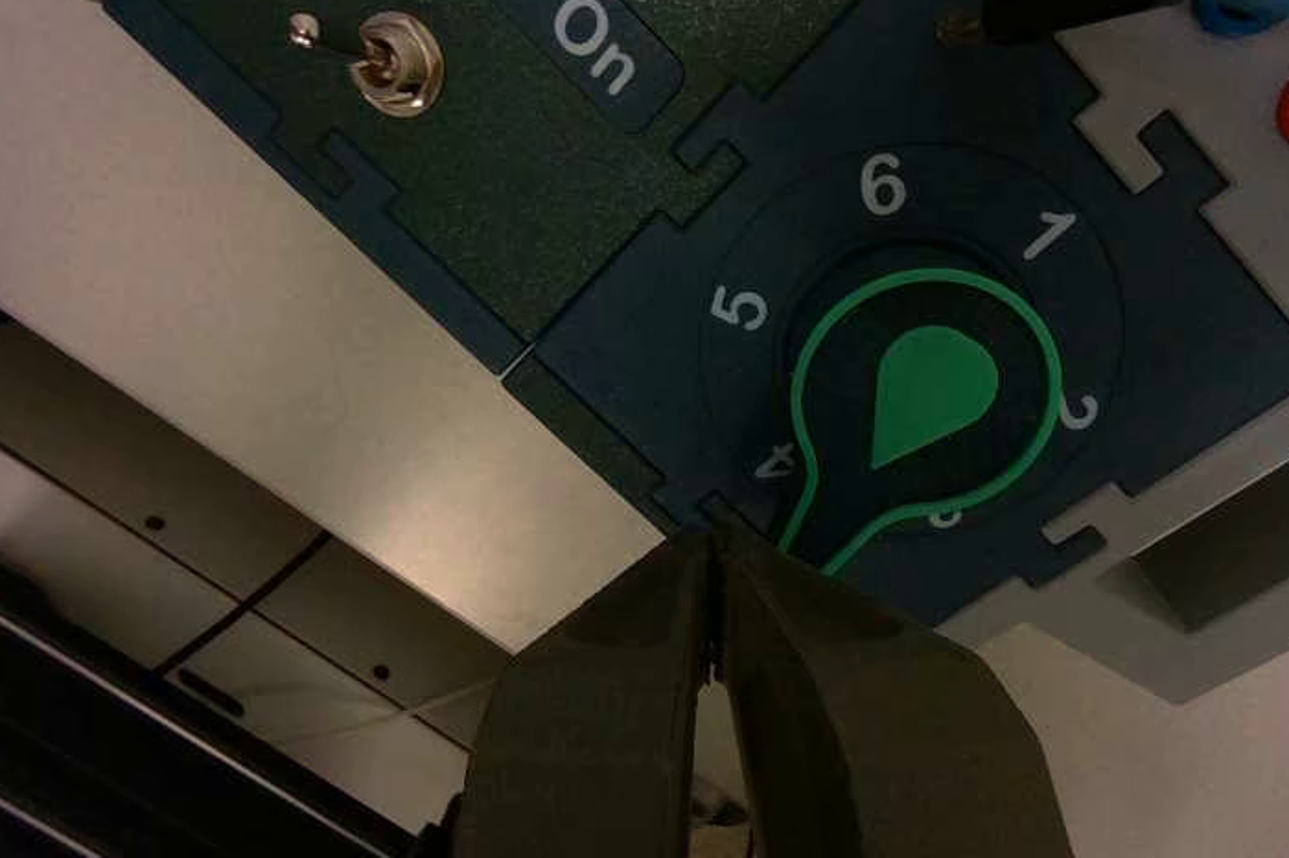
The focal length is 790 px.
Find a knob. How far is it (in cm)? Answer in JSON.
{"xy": [925, 404], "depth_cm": 12.3}
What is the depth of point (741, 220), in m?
0.137
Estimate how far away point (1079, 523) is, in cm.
14.9
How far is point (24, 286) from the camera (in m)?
0.272
